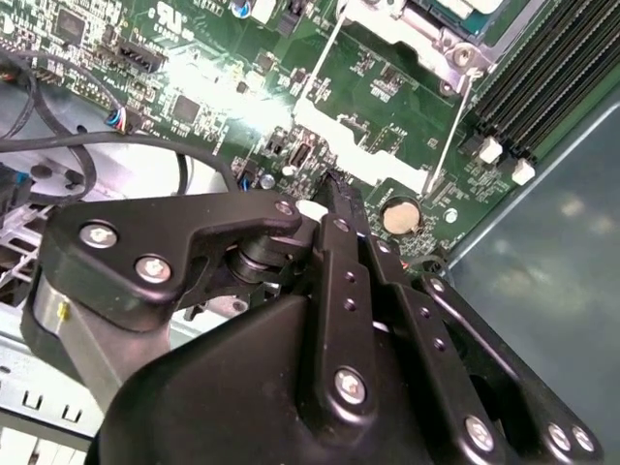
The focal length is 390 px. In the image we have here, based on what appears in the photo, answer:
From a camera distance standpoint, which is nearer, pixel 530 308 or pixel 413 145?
pixel 530 308

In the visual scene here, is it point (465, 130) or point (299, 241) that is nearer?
point (299, 241)

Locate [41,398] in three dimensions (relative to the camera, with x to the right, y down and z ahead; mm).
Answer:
(-129, 82, 183)

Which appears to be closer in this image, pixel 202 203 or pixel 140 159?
pixel 202 203

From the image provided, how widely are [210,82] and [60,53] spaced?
7.0cm

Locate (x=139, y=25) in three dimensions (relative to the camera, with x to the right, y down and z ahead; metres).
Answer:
(-0.075, -0.090, 0.168)

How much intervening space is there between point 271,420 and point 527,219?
0.562 ft

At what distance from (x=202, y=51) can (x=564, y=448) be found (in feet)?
0.614

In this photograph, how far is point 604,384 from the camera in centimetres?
13.5

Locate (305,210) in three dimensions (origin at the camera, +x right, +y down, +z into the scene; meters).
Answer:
(-0.001, -0.007, 0.141)

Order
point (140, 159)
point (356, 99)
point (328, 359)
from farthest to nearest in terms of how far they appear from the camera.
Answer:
point (140, 159)
point (356, 99)
point (328, 359)

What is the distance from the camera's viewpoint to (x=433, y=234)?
0.219m

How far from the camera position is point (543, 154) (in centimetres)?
18.9

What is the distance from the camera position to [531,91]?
0.563 ft

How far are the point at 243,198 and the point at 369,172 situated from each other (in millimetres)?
53

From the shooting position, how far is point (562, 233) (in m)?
0.164

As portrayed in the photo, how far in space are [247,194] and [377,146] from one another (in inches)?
3.89

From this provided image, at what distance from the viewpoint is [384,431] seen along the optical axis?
6.8 centimetres

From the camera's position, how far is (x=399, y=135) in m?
0.189

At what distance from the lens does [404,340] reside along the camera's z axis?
0.295 feet

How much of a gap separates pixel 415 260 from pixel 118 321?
0.181m

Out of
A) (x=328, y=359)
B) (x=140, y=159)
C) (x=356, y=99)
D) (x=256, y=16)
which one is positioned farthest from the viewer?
(x=140, y=159)

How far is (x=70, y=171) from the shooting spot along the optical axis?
227mm
